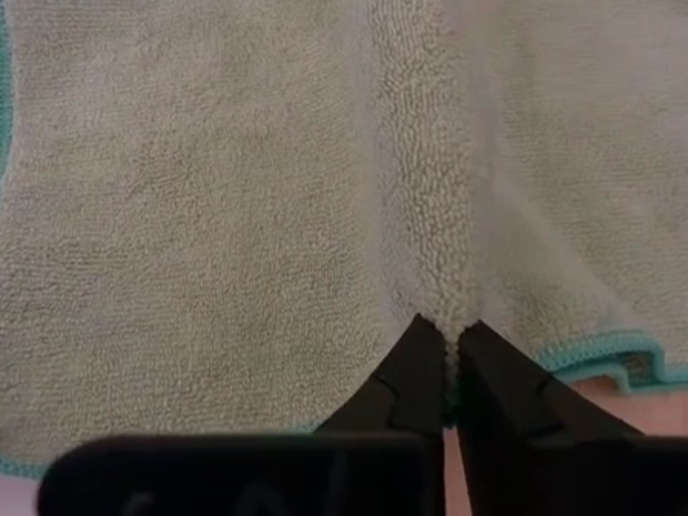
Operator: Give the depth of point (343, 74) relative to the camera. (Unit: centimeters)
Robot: About 18.3 centimeters from the camera.
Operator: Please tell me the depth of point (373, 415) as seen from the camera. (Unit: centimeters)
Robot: Somewhere near 6.3 centimeters.
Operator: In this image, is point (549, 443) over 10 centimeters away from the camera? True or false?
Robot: False.
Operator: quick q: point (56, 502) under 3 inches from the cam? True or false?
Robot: True.
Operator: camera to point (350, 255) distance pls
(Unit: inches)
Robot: Point (350, 255) sits about 6.4 inches away.
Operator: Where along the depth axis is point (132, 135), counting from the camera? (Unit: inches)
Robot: Somewhere near 7.3 inches.
